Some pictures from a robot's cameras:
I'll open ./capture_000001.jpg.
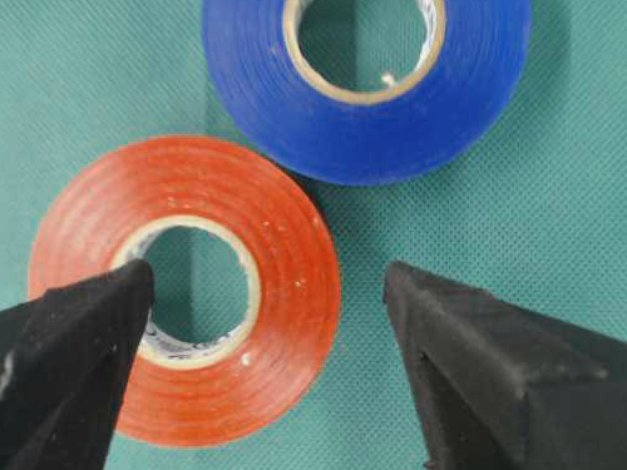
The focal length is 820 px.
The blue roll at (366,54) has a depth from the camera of 20.6 centimetres.
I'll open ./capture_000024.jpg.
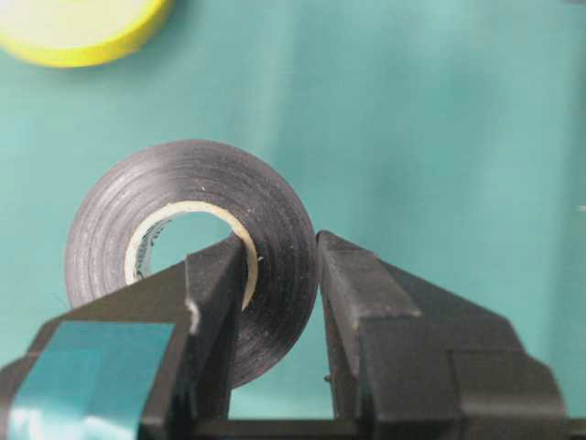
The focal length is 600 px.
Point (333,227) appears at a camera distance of 24.7 centimetres.
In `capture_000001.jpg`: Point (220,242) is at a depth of 20.8 centimetres.
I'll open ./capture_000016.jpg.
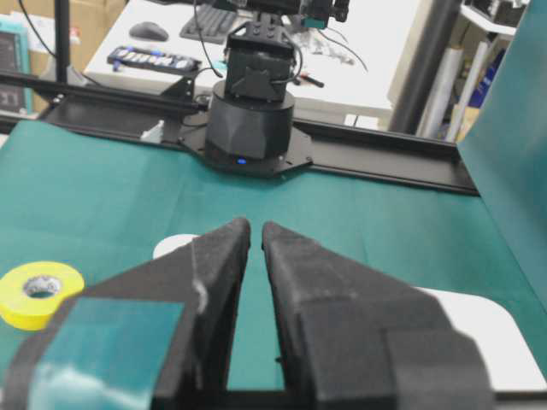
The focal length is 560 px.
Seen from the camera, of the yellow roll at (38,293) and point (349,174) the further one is point (349,174).
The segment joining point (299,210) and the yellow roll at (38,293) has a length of 34.9 centimetres.
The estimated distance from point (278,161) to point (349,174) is 11.9 centimetres.
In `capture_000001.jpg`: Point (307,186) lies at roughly 20.8 centimetres from the camera.
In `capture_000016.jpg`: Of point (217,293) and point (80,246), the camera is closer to point (217,293).
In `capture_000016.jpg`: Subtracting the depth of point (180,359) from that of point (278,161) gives 73.6 centimetres.
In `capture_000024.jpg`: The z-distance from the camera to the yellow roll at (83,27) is 22.8 centimetres.
